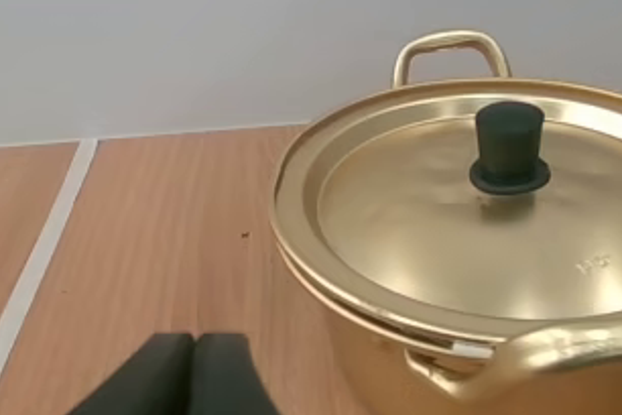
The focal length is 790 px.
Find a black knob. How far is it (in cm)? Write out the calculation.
Location: (509, 165)
Endpoints: (510, 102), (510, 194)
Size in pixels = 194 − 102 = 92 px
Actual size ≈ 3.2 cm
Distance = focal length × actual size / size in pixels = 790 × 3.2 / 92 = 27.5 cm
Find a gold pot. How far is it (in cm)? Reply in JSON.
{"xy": [523, 251], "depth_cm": 24.7}
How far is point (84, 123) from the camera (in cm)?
50.3
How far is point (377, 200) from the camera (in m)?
0.28
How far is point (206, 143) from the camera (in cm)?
48.9
